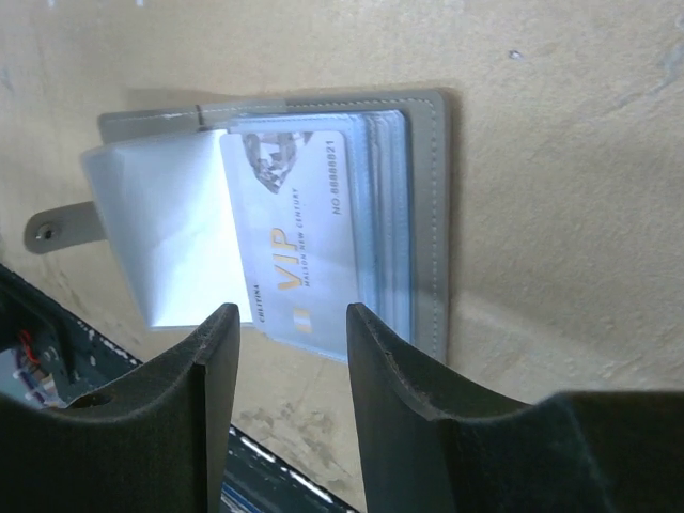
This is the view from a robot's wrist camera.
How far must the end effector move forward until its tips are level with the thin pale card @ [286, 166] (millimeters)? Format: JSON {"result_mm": 44}
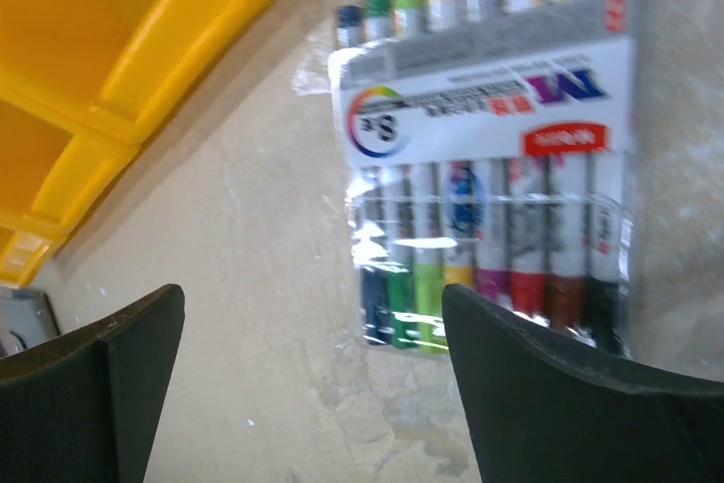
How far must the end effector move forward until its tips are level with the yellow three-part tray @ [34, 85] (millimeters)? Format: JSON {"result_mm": 89}
